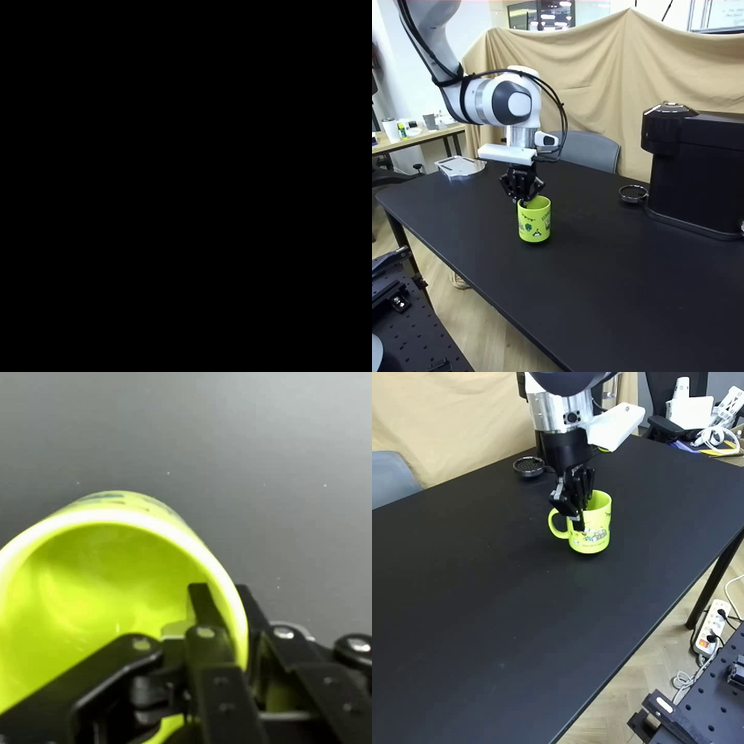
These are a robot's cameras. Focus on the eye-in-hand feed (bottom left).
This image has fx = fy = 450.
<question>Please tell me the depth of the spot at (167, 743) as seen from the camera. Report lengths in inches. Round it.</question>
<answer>4 inches</answer>
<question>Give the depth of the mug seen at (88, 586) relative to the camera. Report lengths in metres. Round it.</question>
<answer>0.21 metres</answer>
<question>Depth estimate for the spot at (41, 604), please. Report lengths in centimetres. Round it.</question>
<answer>19 centimetres</answer>
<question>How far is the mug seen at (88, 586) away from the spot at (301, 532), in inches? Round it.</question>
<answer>5 inches</answer>
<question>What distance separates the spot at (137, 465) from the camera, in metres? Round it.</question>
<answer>0.23 metres</answer>
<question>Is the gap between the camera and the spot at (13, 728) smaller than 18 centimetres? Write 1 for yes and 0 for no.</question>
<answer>1</answer>
